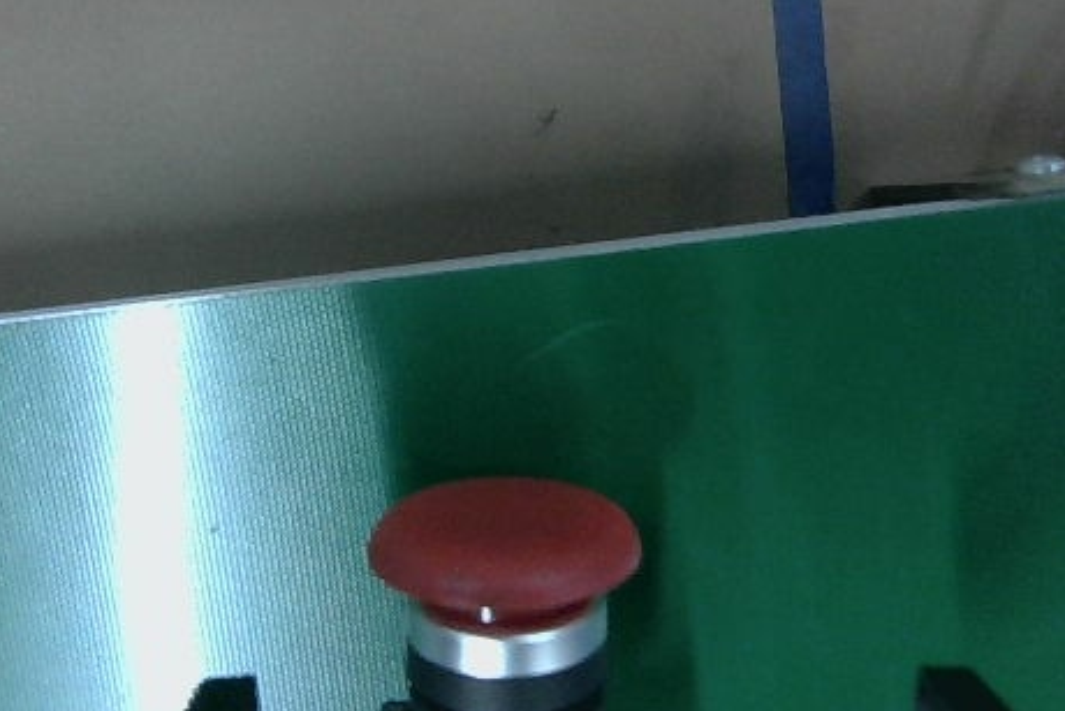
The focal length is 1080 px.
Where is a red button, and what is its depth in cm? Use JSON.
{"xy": [508, 552], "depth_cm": 15.5}
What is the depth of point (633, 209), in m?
0.240
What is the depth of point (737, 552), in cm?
17.6
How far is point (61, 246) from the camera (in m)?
0.251
